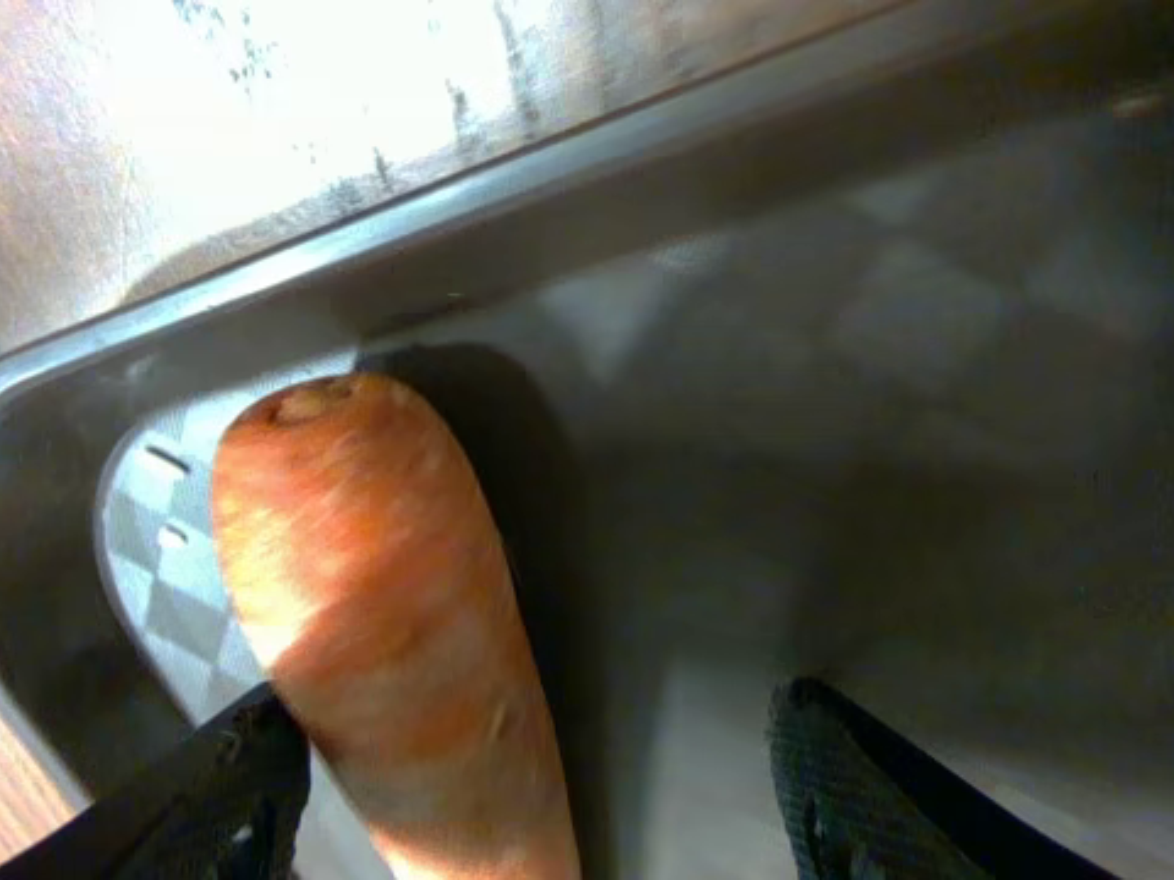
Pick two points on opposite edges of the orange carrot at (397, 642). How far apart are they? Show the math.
Real size: about 2.7 cm
Edge pixels: (273, 677), (518, 609)
Size in the image = sqrt((518 - 273)^2 + (677 - 609)^2) = 254 px
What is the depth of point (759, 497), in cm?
8.7
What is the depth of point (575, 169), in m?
0.071
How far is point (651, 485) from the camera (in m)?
0.090
